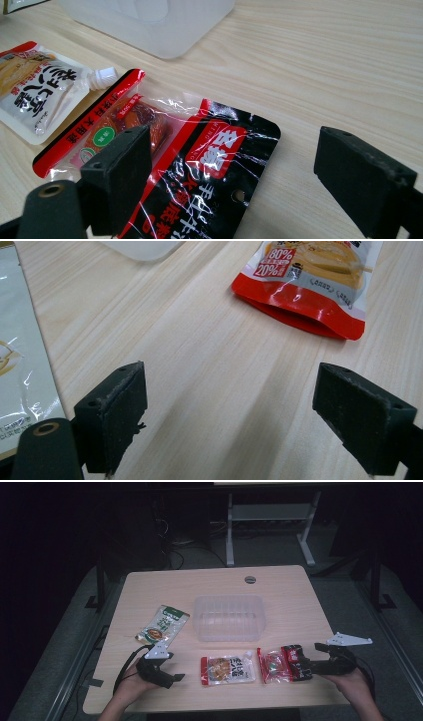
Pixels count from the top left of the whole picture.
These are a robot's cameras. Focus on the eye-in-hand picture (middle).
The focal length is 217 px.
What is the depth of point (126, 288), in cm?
16.1
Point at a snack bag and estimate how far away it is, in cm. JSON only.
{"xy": [308, 286], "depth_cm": 14.6}
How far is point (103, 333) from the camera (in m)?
0.143
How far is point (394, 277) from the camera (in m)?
0.179
